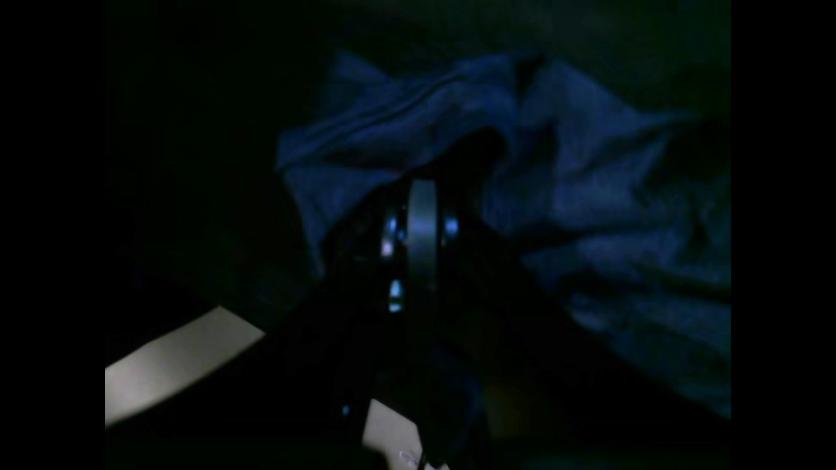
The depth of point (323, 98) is 19cm.
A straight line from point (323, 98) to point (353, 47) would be 3cm long.
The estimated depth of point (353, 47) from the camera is 18cm.
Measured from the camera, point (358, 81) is 18cm away.
